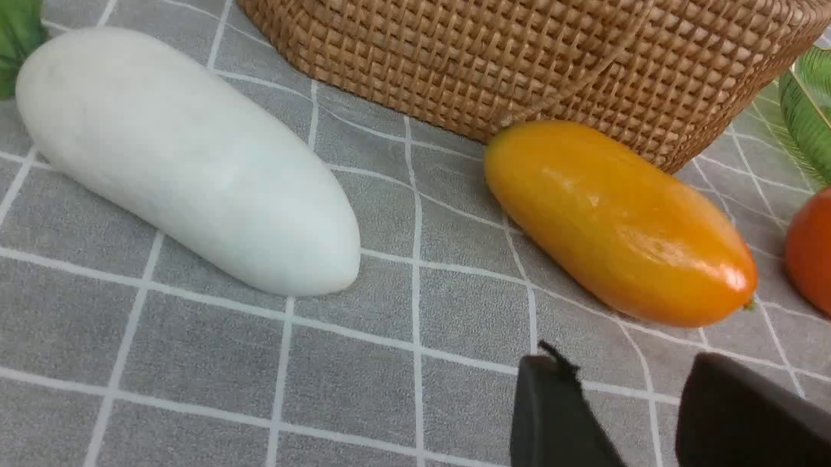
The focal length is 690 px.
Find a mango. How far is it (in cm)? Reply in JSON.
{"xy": [618, 224], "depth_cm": 26.2}
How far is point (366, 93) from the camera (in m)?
0.325
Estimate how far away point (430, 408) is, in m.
0.231
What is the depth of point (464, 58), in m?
0.306
